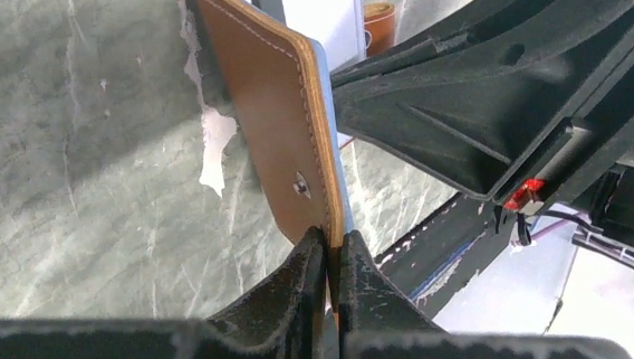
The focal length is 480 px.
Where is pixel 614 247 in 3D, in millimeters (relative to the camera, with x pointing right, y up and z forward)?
(487, -112, 746)

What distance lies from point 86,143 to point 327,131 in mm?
84

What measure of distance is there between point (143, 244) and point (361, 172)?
0.13 m

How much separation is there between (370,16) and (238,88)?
0.294ft

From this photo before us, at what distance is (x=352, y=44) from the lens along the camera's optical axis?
208mm

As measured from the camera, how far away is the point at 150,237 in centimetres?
18.8

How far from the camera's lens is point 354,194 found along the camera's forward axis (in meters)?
0.27

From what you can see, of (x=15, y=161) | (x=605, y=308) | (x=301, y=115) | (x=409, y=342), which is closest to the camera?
(x=409, y=342)

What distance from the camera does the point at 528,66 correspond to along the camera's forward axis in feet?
0.52

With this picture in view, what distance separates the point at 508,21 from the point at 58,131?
0.501 ft

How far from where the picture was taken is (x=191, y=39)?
0.555 feet

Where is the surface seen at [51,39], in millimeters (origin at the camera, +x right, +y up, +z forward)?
(-74, 39, 140)

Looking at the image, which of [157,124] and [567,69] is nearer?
[567,69]

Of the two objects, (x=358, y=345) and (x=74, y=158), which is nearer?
(x=358, y=345)

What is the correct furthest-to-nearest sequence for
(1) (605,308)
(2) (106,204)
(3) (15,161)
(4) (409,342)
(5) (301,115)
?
(1) (605,308)
(2) (106,204)
(3) (15,161)
(5) (301,115)
(4) (409,342)

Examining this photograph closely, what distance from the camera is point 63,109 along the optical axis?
14.9 cm

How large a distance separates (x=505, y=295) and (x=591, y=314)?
1.875 feet

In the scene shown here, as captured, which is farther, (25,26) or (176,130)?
(176,130)

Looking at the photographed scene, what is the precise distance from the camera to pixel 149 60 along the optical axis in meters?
0.16

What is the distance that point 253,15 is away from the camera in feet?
0.42

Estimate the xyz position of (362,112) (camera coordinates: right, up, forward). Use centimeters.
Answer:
(1.8, 2.6, 18.5)

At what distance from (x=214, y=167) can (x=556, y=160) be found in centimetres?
13.1

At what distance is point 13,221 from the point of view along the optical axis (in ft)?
0.50
